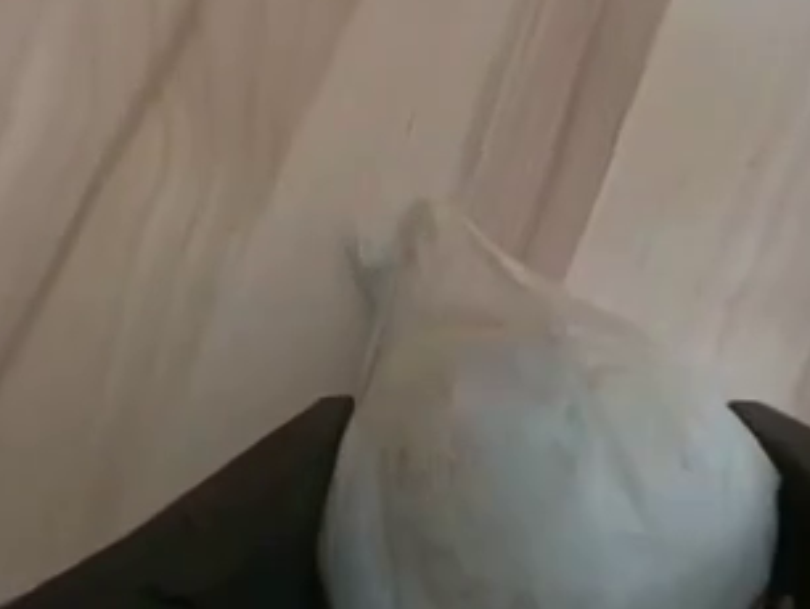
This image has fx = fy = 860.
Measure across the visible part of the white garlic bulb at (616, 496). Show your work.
Real span: about 4.5 cm
Endpoints: (337, 461), (776, 516)
Apparent span = sqrt((776 - 337)^2 + (516 - 461)^2) = 442 px
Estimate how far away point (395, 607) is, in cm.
8.1
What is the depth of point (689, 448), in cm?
8.4
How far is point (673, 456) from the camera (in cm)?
8.3
